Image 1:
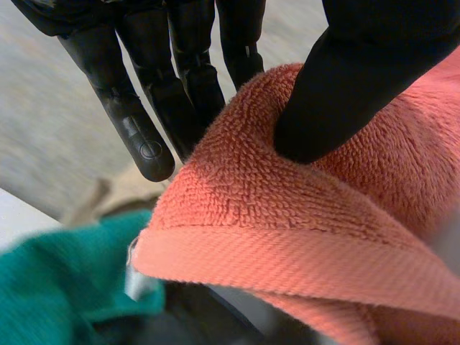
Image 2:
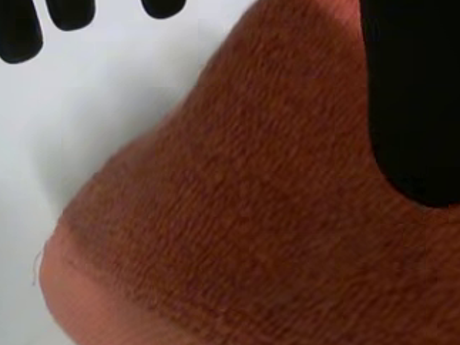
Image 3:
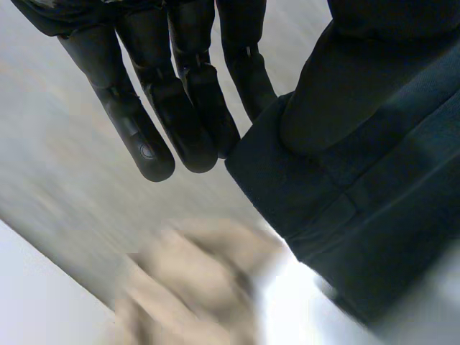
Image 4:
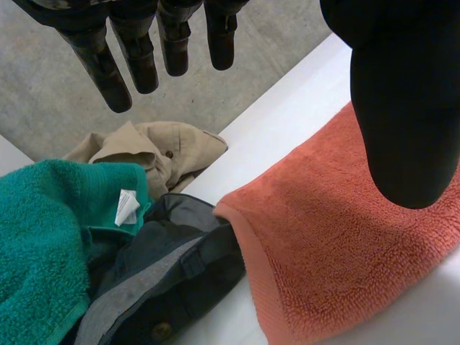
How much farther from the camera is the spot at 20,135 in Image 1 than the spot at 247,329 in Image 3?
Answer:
22.9cm
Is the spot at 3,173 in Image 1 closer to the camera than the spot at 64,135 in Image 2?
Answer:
No
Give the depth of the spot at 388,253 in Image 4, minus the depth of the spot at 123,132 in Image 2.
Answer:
-5.3cm
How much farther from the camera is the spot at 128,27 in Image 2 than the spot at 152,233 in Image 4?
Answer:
3.6cm
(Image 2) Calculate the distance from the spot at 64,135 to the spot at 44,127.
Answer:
1.8cm
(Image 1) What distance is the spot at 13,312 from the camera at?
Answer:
17.2cm
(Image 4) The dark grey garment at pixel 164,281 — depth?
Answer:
17.7cm
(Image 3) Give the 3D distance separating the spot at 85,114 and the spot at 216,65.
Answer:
27.4cm
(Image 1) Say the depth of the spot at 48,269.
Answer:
22.4cm
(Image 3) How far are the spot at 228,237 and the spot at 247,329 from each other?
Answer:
15.1cm
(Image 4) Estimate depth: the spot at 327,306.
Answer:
16.1cm
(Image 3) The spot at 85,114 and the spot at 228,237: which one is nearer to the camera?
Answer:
The spot at 228,237
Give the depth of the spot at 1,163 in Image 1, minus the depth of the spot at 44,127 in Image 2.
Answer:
31.3cm
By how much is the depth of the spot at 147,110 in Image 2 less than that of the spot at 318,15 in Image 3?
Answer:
34.6cm
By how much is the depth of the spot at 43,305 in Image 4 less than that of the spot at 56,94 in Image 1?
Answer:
37.1cm
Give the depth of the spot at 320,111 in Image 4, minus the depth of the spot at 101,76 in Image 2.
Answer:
13.2cm
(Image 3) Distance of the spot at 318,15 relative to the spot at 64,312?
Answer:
73.4cm
